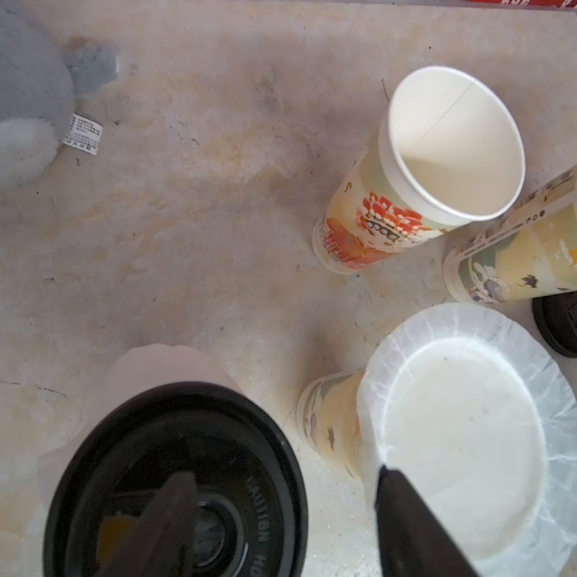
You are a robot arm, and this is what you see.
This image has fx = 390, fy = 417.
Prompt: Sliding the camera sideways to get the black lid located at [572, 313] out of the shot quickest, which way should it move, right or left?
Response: Left

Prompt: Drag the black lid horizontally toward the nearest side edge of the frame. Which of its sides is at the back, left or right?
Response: Left

